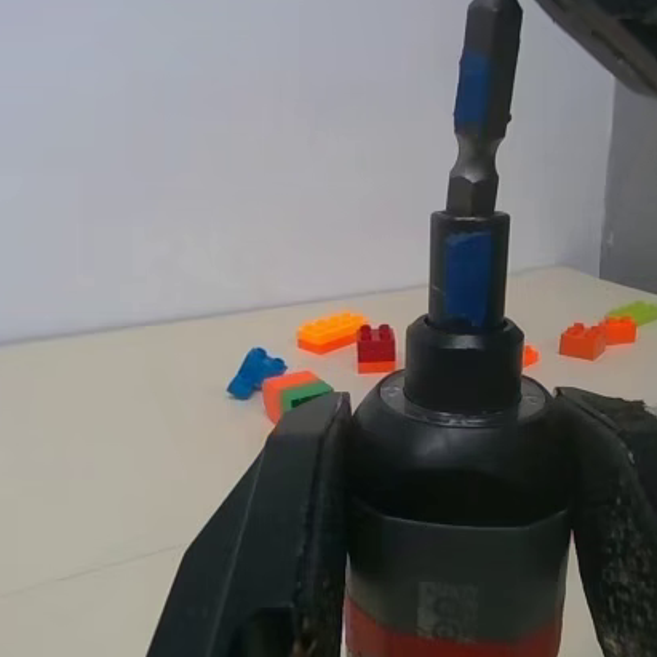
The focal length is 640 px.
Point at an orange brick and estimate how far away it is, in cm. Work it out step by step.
Location: (584, 342)
Endpoints: (561, 337), (605, 345)
Span in the image = sqrt((605 - 561)**2 + (345 - 337)**2) = 45 px
Real span ~ 3.9 cm
Distance from the camera = focal length * real span / span in the image = 640 * 3.9 / 45 = 55.5 cm
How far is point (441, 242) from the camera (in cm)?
8.1
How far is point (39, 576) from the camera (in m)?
0.286
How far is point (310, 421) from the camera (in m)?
0.084
